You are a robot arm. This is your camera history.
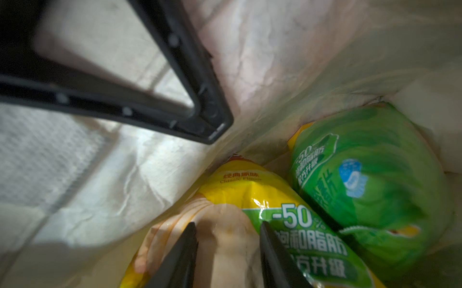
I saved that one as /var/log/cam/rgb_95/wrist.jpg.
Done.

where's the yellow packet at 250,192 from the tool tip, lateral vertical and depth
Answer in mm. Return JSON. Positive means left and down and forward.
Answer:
{"left_mm": -14, "down_mm": -18, "forward_mm": 11}
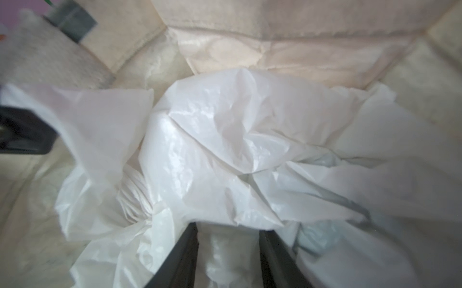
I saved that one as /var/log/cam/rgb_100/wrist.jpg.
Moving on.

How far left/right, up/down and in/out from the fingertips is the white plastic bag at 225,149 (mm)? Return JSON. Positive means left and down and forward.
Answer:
{"left_mm": 0, "down_mm": -50, "forward_mm": 5}
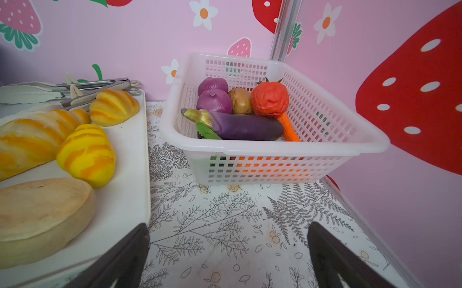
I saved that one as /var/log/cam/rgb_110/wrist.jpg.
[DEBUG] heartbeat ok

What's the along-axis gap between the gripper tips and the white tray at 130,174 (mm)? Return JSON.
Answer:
{"estimate_mm": 121}
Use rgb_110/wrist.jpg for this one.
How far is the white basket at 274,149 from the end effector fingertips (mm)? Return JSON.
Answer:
{"estimate_mm": 84}
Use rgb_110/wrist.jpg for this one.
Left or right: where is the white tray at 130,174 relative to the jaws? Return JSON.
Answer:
{"estimate": "left"}
